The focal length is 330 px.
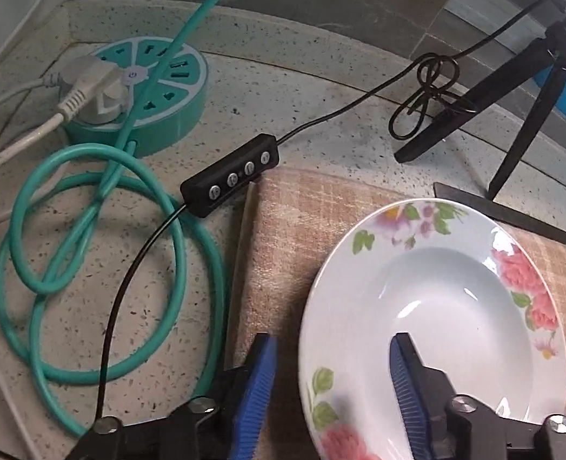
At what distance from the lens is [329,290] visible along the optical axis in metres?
0.132

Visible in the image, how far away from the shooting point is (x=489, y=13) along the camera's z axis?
0.951ft

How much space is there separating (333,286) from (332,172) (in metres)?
0.129

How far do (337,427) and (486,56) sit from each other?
0.367 m

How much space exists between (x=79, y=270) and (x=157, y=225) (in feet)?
0.183

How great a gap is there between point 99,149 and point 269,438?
0.150m

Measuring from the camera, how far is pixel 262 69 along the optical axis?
0.284m

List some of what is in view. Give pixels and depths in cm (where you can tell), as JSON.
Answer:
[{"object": "teal cable", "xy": [76, 244]}, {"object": "checked cloth", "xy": [284, 231], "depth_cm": 17.1}, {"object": "tripod", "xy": [541, 106], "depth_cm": 18.7}, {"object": "floral plate", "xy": [453, 286], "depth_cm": 17.6}]

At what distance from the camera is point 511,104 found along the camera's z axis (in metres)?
0.286

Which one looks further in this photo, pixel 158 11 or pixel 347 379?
pixel 158 11

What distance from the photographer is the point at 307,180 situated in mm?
197

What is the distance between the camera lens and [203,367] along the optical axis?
0.161 metres

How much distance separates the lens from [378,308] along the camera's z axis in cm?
15.3

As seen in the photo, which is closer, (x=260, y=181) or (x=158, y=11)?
(x=260, y=181)

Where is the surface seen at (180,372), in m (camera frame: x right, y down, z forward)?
(-0.056, 0.073, 0.158)

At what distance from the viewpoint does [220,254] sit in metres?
0.190

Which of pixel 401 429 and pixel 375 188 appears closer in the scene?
pixel 401 429

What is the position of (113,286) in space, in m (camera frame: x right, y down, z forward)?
(-0.098, 0.030, 0.170)
